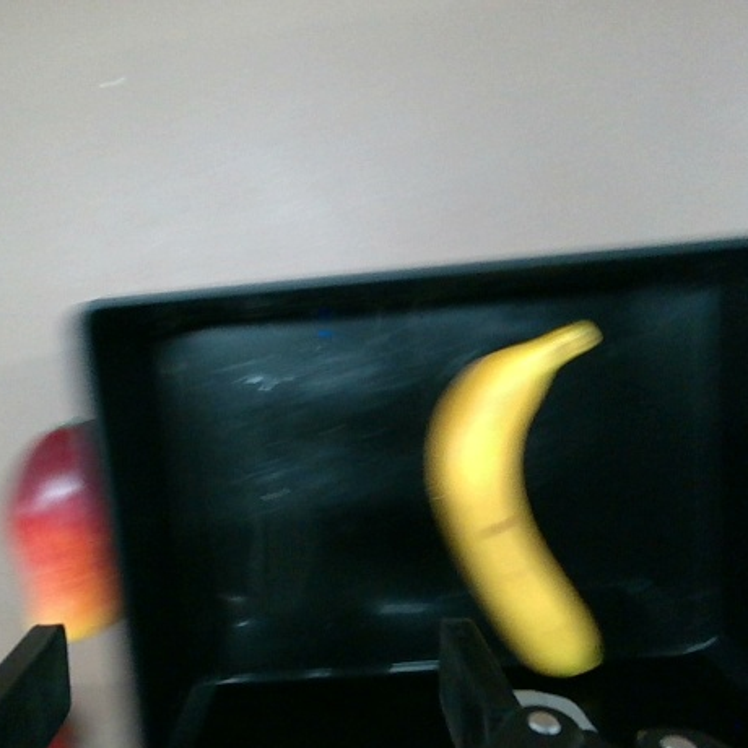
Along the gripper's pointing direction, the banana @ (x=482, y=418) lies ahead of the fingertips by 15.7 centimeters.
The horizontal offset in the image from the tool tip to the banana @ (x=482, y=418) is 10.3 centimeters right.
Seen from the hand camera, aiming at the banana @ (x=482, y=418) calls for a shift up.
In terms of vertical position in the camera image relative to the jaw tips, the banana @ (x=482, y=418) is further up.
